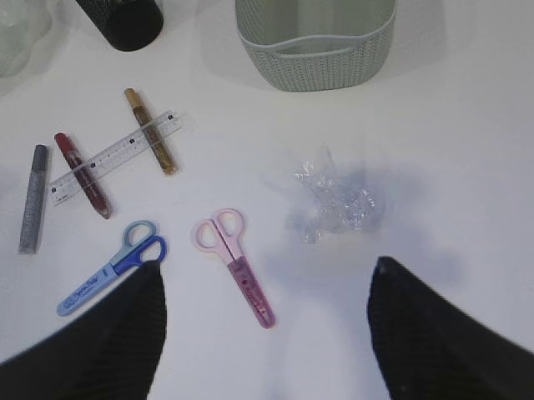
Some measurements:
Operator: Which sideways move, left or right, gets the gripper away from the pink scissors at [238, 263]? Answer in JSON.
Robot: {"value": "right"}
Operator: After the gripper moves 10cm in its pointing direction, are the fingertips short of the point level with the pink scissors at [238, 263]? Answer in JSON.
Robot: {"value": true}
